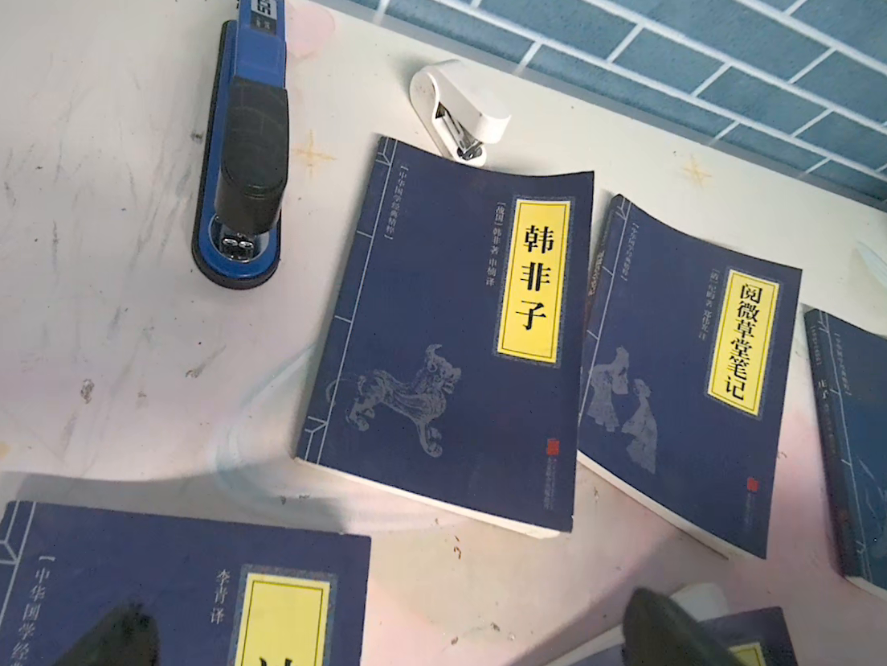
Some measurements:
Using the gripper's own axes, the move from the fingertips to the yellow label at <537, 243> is 83 millimeters to the right, 22 millimeters down and 219 millimeters forward.
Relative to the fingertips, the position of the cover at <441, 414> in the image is higher.
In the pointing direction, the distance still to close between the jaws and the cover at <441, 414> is 146 millimeters.
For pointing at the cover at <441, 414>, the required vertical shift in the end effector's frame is down.
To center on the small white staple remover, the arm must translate right.
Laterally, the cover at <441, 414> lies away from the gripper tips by 25 millimeters to the right.
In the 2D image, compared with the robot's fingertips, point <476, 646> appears lower.
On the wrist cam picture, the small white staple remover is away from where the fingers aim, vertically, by 36 millimeters up.
